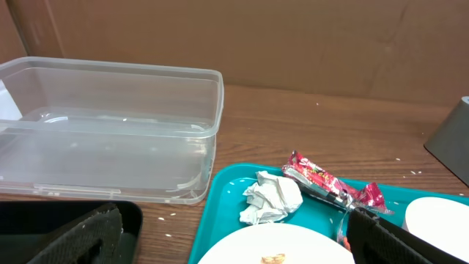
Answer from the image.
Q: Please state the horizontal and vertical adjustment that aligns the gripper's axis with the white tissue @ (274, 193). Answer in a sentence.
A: The alignment correction needed for the white tissue @ (274, 193) in the gripper's own frame is 4.6 cm right and 11.4 cm down.
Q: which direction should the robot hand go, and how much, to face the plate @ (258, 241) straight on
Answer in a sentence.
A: To face the plate @ (258, 241) head-on, the hand should translate 2.4 cm right and 13.7 cm down.
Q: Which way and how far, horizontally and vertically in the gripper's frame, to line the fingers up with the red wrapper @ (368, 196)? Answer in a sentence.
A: Aligning the claw with the red wrapper @ (368, 196) in the gripper's own frame takes 15.3 cm right and 11.3 cm down.
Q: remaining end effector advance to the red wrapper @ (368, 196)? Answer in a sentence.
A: The axial distance from the jaws to the red wrapper @ (368, 196) is 14.0 cm.
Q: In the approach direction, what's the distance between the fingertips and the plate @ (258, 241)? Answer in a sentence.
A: Moving straight along its axis, the tool tip reaches the level of the plate @ (258, 241) after 10.0 cm.
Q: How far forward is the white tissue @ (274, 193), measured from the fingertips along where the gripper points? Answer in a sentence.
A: Counting only the direction the gripper points, the white tissue @ (274, 193) is ahead of the jaw tips by 14.7 cm.
